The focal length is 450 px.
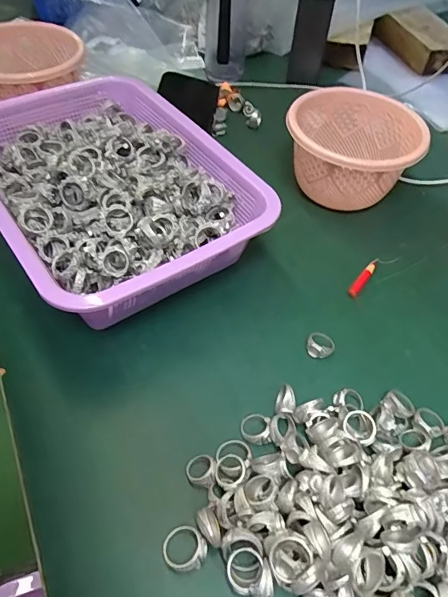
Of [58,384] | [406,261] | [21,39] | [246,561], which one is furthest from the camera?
[21,39]

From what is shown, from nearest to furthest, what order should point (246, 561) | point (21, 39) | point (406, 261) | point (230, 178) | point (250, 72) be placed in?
point (246, 561)
point (230, 178)
point (406, 261)
point (21, 39)
point (250, 72)

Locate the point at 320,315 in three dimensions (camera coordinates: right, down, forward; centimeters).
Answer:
(9.1, 1.6, 42.9)

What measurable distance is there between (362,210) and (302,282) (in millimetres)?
146

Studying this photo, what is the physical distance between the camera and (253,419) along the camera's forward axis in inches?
14.15

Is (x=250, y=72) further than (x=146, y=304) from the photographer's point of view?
Yes

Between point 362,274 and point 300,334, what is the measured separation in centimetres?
10.4

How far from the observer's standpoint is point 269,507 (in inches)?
11.65

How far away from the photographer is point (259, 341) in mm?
405

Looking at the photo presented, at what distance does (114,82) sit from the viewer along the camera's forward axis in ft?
1.712

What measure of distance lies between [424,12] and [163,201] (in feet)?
2.396

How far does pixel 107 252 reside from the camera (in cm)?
37.0

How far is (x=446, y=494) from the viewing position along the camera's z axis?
0.312m

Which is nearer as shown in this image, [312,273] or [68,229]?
[68,229]

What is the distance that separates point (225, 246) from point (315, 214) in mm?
204

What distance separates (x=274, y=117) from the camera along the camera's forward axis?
0.669 metres

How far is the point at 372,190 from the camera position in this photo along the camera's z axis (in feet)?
1.610

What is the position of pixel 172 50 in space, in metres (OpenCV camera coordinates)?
(-0.086, -0.412, 0.745)

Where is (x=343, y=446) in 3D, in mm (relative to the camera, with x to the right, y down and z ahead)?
(86, 106, 324)

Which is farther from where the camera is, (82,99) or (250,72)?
(250,72)

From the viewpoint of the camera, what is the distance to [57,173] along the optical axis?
0.430 meters

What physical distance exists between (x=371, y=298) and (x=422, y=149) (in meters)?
0.167

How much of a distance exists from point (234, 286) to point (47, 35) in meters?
0.422
